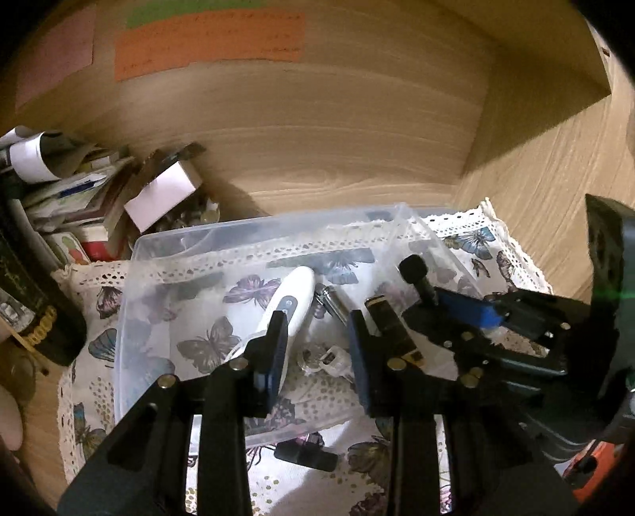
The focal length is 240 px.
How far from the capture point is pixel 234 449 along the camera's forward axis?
0.138 feet

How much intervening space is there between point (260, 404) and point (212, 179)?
0.869 ft

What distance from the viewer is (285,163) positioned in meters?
0.284

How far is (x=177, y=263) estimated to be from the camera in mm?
198

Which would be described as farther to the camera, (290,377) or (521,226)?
(521,226)

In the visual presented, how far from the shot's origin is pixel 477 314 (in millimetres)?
133

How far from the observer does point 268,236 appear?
22.8 centimetres

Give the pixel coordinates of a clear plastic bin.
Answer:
[131,285]

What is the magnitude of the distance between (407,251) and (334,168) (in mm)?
149

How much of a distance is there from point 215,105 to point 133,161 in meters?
0.104

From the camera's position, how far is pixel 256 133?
0.805 ft

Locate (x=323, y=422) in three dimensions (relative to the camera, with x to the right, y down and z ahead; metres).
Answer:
(0.004, 0.121, 0.148)

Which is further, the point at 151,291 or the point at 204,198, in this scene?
the point at 204,198

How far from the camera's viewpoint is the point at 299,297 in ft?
0.674

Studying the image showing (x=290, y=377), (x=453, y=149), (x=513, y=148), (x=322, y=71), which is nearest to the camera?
(x=290, y=377)

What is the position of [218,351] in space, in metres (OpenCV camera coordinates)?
(-0.081, 0.078, 0.177)

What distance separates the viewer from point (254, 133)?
0.245m

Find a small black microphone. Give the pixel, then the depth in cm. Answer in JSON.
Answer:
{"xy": [417, 273], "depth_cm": 15.2}

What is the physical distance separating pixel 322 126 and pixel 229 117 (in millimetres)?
110

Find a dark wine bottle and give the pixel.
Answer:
[36, 294]
